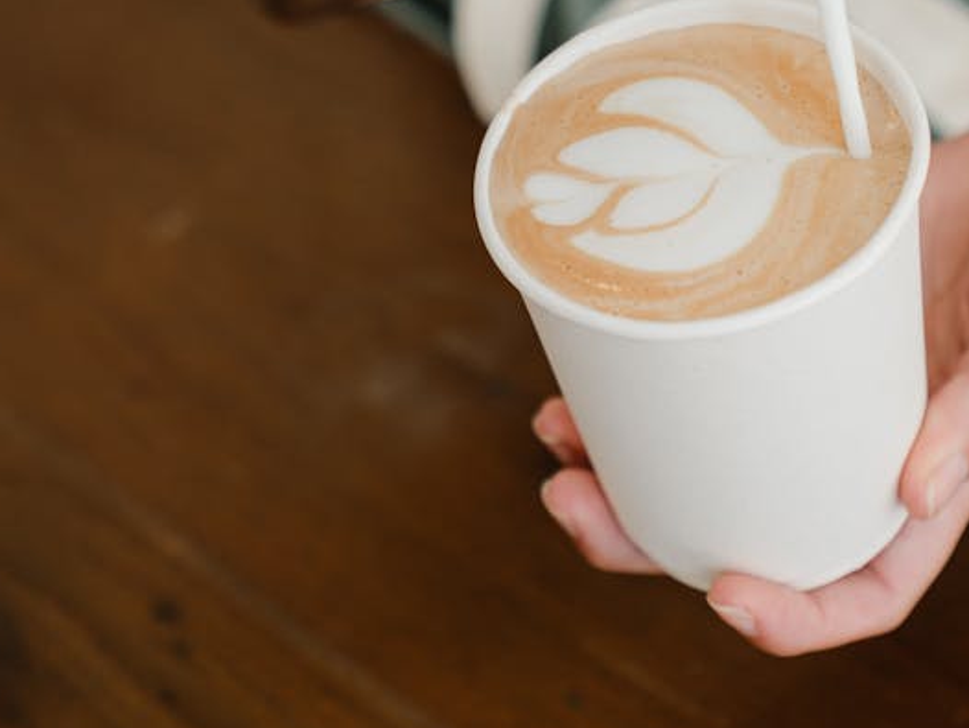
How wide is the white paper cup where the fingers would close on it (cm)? Width-wise, the white paper cup comes in at 6.4 cm.
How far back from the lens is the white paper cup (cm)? In this image, the depth of the white paper cup is roughly 49.9 cm.
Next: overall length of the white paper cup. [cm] The maximum extent of the white paper cup is roughly 10.8 cm.
